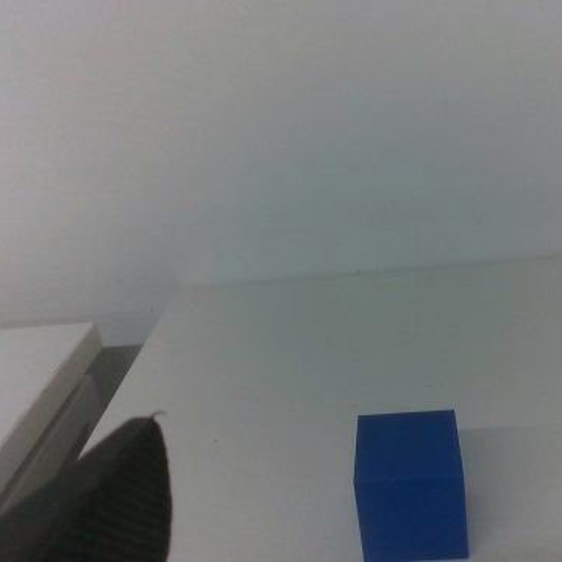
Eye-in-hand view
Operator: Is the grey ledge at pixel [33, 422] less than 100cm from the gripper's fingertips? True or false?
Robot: True.
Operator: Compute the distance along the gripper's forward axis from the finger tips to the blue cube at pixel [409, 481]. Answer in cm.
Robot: About 15.7cm.
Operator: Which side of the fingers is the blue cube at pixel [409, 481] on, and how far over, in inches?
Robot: Right 0.7in.
